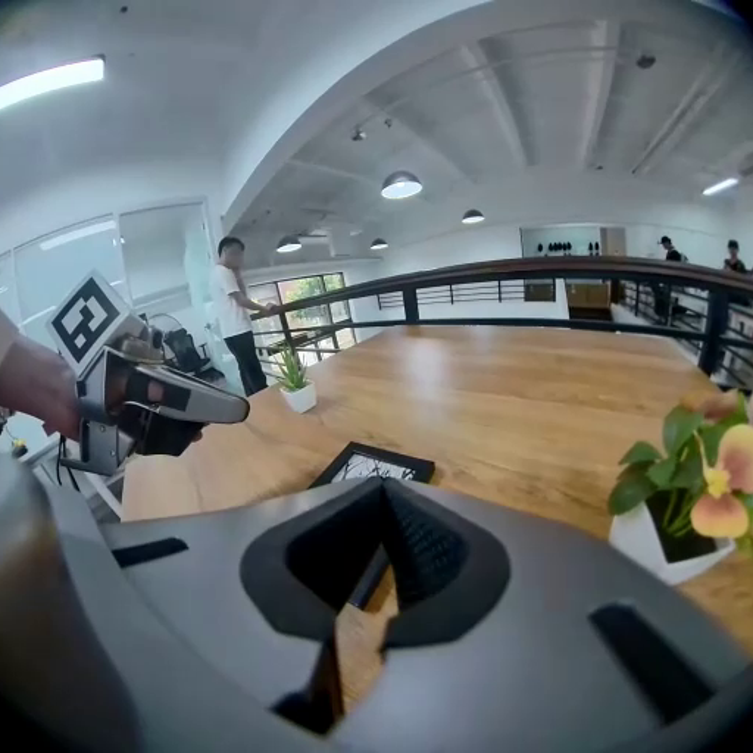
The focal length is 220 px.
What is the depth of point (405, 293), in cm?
102.4
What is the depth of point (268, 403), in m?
0.451
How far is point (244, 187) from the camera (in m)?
1.418
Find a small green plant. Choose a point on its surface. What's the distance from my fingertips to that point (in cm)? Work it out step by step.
Where the fingertips would meet: at (368, 475), depth ≈ 10.7 cm
Small green plant: at (293, 377), depth ≈ 38.0 cm
Forward = object depth − fingertip depth = 38.0 − 10.7 = 27.3 cm
Right of the fingertips ≈ -15.1 cm
Down from the fingertips ≈ -4.2 cm
Total distance = √(forward² + right² + down²) = √(27.3² + (-15.1)² + (-4.2)²) = 31.5 cm
